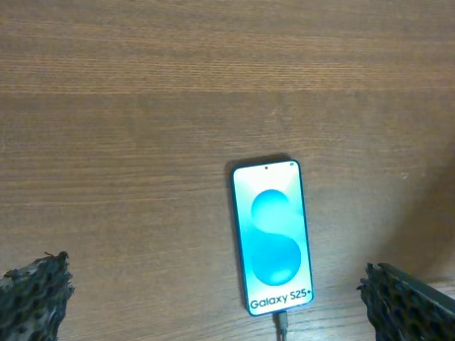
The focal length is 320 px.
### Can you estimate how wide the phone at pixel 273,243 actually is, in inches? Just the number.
2.9

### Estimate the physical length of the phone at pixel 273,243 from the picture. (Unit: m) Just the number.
0.154

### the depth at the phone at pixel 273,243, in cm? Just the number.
33.1

